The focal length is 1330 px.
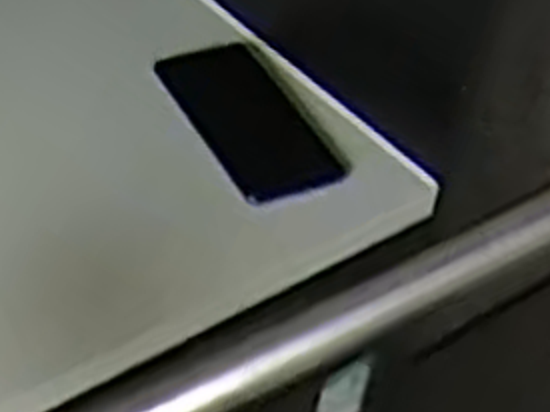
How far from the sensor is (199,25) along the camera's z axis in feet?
3.31

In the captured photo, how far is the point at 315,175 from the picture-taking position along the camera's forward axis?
0.88 meters

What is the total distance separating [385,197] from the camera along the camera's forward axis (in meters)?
0.88

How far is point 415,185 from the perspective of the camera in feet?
2.86

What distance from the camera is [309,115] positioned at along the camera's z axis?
91.9 centimetres

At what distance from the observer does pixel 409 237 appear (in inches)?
35.46

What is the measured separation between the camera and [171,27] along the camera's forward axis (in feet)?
3.36

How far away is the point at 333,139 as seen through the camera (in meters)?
0.90

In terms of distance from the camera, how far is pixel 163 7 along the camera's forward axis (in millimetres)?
1020
